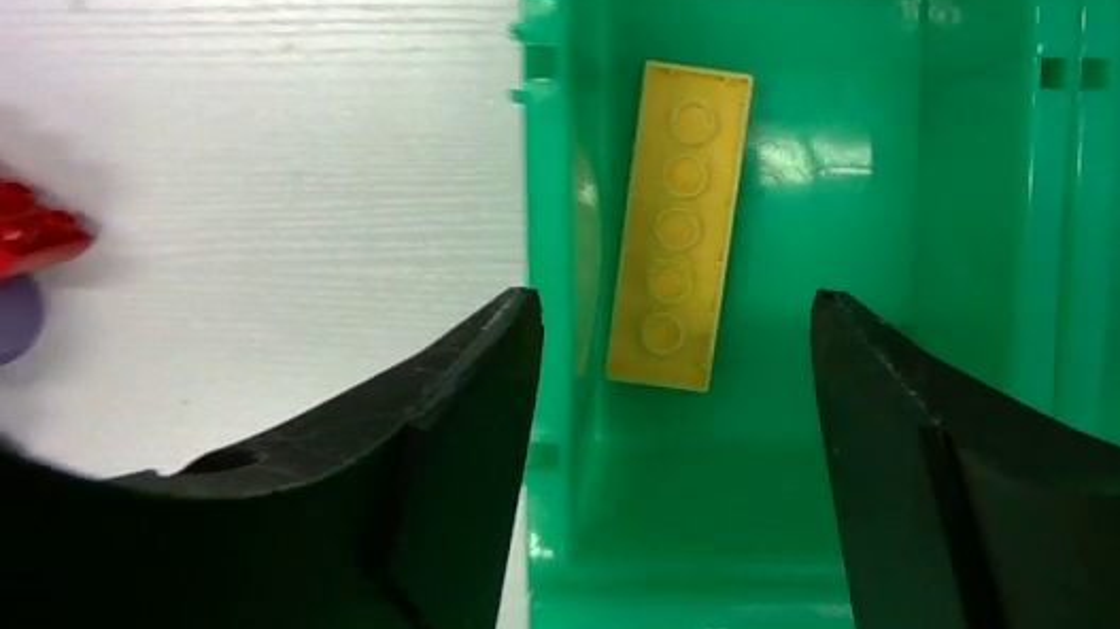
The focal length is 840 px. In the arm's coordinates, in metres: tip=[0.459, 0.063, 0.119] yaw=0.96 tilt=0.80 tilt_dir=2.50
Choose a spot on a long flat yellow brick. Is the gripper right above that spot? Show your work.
Long flat yellow brick: at (681, 226)
Going straight down, the gripper lands at: (668, 242)
Offset right in the picture ≈ 0.004 m
Offset up in the picture ≈ 0.004 m
Picture right, in the arm's axes = (cos(yaw), sin(yaw)) = (cos(0.96), sin(0.96)) = (0.574, 0.819)
Picture up, in the arm's axes = (-sin(yaw), cos(yaw)) = (-0.819, 0.574)
Move = offset right * picture right + offset up * picture up = 0.004 * (0.574, 0.819) + 0.004 * (-0.819, 0.574) = (-0.001, 0.006) m
Goal = tip + move = (0.459, 0.063) + (-0.001, 0.006) = (0.458, 0.069) m
Distance to move = sqrt((-0.001)^2 + 0.006^2) = 0.006 m
Lined up (within 0.02 m)? 0.006 < 0.02, so yes
